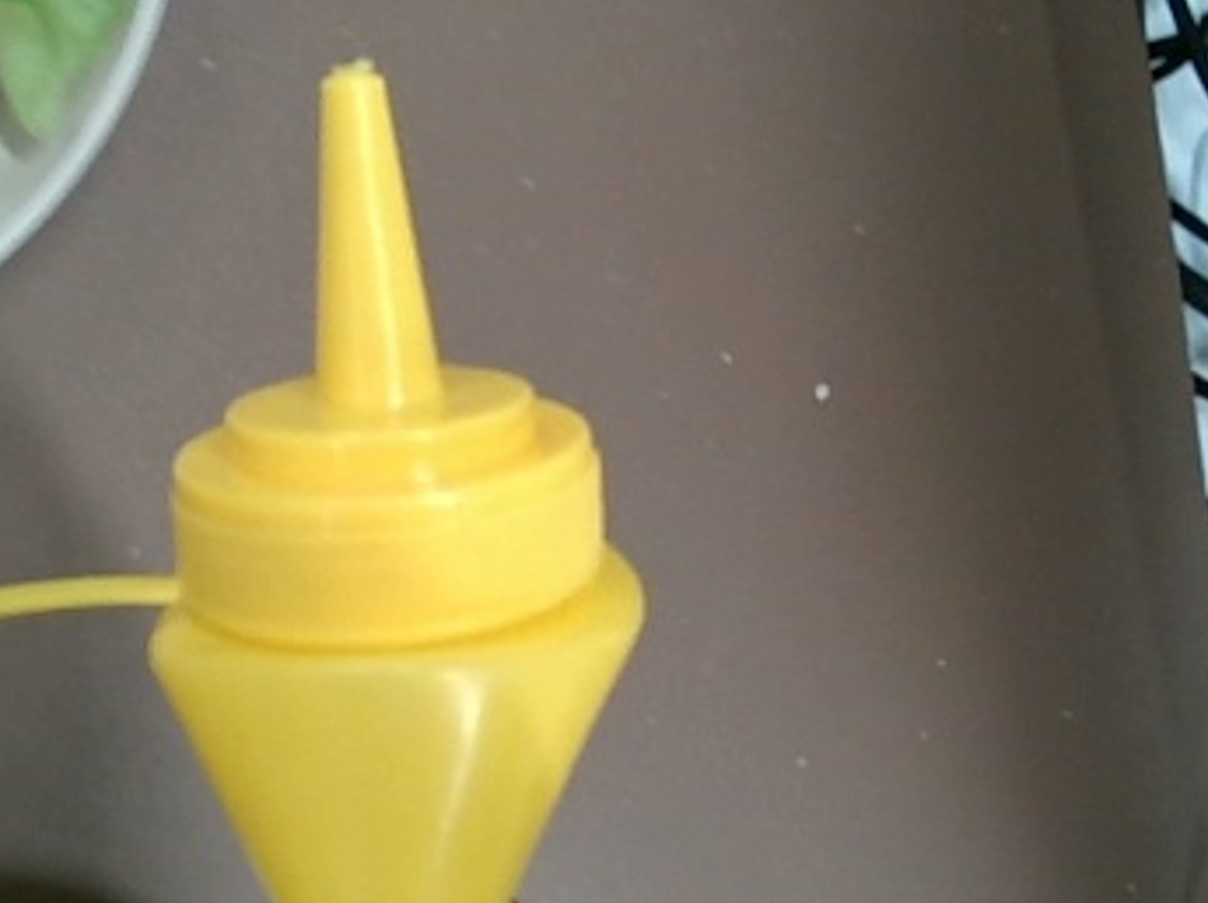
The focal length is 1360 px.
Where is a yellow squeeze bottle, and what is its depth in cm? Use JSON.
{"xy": [393, 642], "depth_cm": 11.5}
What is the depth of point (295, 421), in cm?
11.9
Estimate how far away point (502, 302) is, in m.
0.330
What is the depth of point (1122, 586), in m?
0.475
